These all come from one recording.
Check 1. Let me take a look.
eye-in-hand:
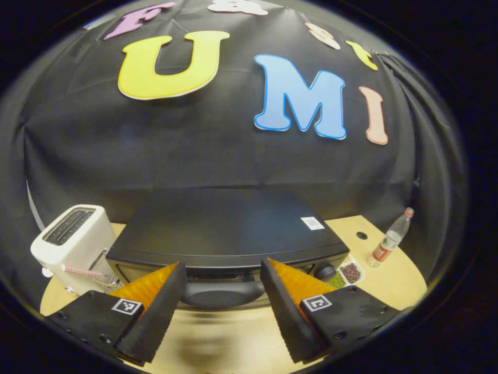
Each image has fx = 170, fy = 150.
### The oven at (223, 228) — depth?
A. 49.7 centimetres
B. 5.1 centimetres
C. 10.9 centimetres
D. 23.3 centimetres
D.

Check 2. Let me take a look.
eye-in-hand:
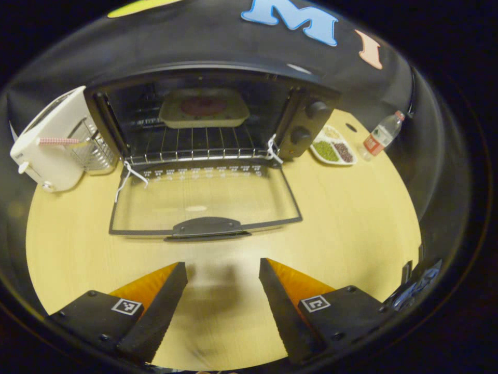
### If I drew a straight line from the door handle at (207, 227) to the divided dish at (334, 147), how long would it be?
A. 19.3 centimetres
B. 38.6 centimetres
B.

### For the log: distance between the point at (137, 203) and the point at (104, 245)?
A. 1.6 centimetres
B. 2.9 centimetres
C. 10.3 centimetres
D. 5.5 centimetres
C.

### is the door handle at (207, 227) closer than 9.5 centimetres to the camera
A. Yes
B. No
B.

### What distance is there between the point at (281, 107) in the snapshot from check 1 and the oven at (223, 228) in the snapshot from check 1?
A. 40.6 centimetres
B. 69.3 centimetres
A.

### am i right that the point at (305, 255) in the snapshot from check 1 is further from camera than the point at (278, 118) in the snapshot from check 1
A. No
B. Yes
A.

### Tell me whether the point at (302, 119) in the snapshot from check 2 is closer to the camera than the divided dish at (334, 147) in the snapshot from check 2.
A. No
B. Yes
B.

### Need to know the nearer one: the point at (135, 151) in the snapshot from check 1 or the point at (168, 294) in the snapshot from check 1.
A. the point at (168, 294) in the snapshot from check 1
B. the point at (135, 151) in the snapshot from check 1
A.

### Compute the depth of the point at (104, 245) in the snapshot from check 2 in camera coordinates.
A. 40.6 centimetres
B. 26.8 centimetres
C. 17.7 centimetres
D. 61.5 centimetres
C.

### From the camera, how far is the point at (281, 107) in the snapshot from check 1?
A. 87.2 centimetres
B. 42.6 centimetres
B.

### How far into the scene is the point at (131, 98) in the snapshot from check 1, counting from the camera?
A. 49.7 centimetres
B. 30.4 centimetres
B.

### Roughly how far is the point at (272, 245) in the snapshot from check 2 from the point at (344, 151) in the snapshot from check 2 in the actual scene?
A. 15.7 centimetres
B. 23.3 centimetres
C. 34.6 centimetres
C.

